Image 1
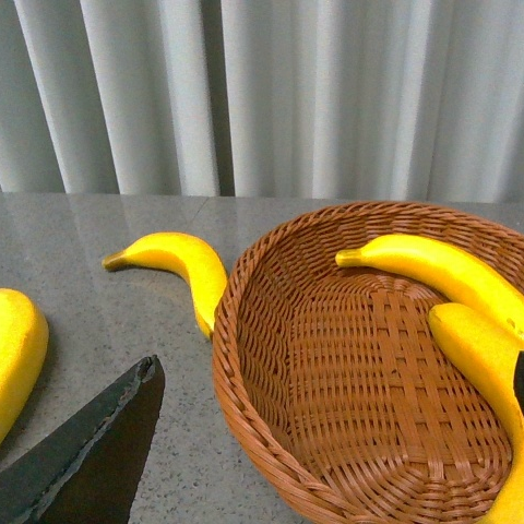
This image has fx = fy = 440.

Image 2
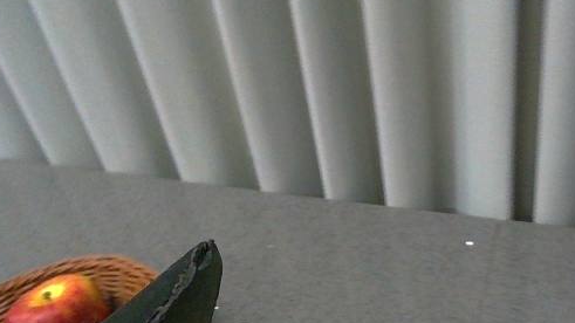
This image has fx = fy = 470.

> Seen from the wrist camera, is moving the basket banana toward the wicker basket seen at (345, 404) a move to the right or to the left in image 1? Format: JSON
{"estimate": "left"}
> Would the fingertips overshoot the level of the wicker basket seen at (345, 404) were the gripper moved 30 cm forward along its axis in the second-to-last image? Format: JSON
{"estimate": true}
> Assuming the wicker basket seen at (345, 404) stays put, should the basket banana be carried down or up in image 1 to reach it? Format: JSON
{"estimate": "down"}
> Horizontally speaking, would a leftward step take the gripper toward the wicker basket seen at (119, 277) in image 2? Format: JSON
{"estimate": true}
